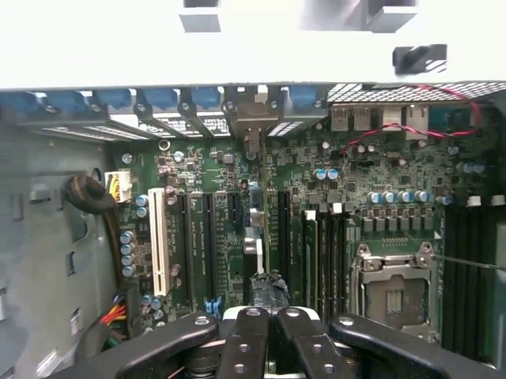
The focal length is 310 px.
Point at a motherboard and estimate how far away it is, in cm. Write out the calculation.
Pixel: (336, 207)
Opposite edges: (120, 215), (444, 225)
Size in pixels = sqrt((444 - 120)^2 + (225 - 215)^2) = 324 px
True size ≈ 27.3 cm
Distance = focal length * true size / size in pixels = 310 * 27.3 / 324 = 26.1 cm
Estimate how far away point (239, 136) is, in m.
0.242
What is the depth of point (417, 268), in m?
0.264
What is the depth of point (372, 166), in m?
0.258
